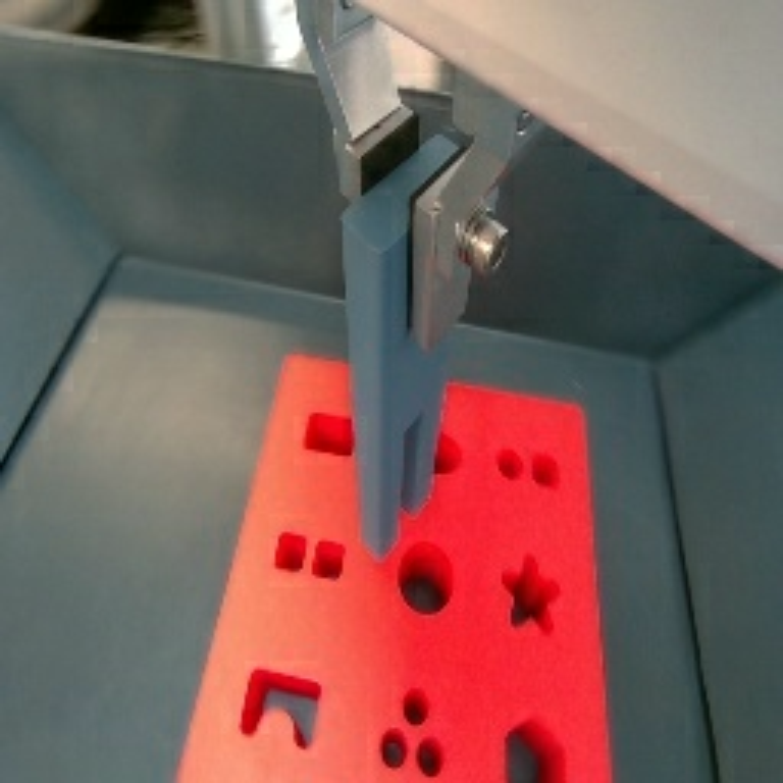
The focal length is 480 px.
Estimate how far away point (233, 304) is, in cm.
46.2
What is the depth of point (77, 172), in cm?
43.7
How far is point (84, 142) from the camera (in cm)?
42.1
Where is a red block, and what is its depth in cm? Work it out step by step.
Location: (472, 649)
Edges: (233, 570), (594, 570)
Size in pixels = 594 - 233 = 361 px
Physical size ≈ 23.0 cm
Distance = focal length * physical size / size in pixels = 480 * 23.0 / 361 = 30.6 cm
